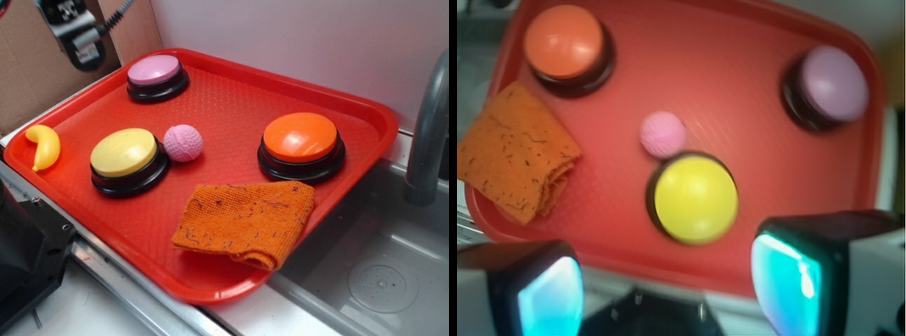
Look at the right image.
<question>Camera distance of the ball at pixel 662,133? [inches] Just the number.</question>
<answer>8.4</answer>
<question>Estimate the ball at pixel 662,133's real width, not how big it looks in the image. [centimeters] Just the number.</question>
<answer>4.3</answer>
